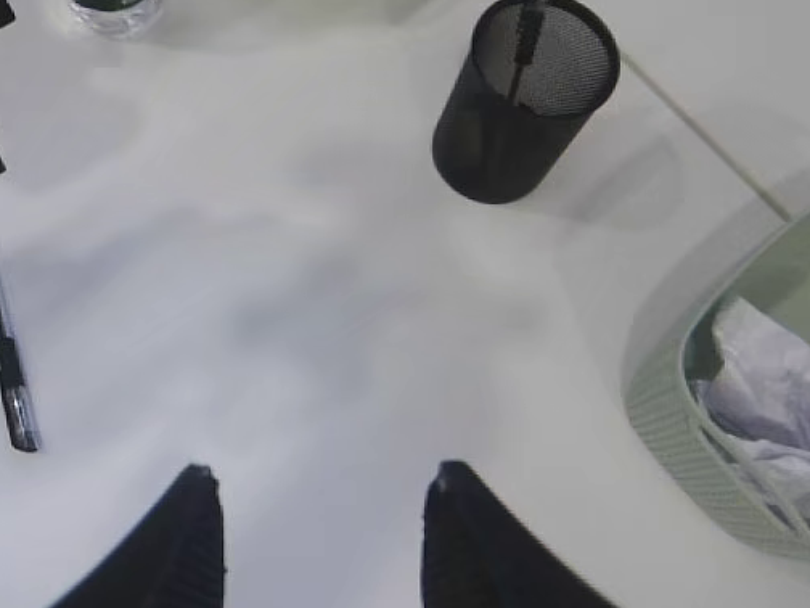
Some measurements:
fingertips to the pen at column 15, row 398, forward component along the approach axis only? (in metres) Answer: 0.292 metres forward.
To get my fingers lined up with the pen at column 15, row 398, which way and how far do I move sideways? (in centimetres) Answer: Best guess: 16.6 centimetres left.
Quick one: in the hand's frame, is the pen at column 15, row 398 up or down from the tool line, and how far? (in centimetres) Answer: Move the gripper 15.1 centimetres down.
